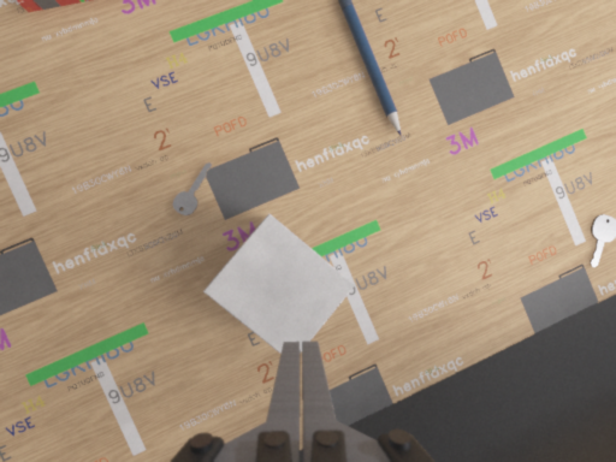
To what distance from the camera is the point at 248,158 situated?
320 mm

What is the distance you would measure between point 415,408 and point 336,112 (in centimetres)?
34.9

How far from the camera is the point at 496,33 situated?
34.2cm

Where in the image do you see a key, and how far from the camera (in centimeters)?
[189,196], 31.1 centimeters

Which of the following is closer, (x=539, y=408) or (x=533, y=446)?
(x=533, y=446)

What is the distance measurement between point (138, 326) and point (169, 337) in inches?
1.10

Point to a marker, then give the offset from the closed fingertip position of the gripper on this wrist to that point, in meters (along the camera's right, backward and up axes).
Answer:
(369, 63), offset (0.059, -0.190, 0.201)

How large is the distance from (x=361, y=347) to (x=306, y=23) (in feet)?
1.007

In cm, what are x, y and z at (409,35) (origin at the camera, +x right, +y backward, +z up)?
(9.7, -33.5, 18.7)

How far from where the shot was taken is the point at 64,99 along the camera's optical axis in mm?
306

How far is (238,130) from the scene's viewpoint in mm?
319

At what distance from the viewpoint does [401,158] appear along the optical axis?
33.3 centimetres

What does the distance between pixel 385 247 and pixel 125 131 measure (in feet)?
0.847

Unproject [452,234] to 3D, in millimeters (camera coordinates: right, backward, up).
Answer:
(140, -337, -3)

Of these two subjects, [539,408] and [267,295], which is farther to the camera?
[539,408]

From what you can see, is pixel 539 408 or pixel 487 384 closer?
pixel 539 408

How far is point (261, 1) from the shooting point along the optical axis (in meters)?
0.322

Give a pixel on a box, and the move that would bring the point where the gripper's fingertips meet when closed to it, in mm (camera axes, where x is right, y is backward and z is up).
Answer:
(279, 286), offset (-17, -110, 9)

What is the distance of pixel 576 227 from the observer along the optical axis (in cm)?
34.9

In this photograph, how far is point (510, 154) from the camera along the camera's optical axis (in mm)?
343
